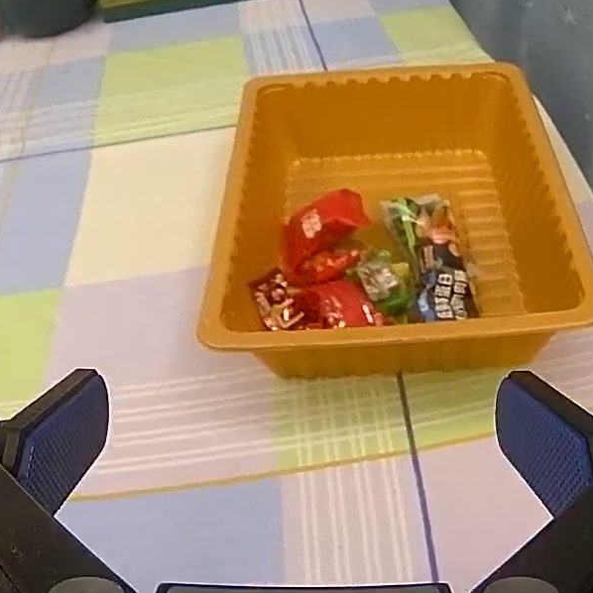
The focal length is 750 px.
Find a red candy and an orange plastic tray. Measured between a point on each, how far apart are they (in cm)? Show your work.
Red candy: pixel (323, 222), depth ≈ 49.4 cm
Orange plastic tray: pixel (461, 133), depth ≈ 58.8 cm
Gap in the image plane ≈ 13.3 cm
Depth gap = 58.8 - 49.4 = 9.4 cm
Total distance = √(gap in the image plane² + depth gap²) = √(13.3² + 9.4²) = 16.3 cm
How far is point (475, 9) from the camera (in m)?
1.060
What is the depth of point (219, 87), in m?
0.715
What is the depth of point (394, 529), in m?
0.357
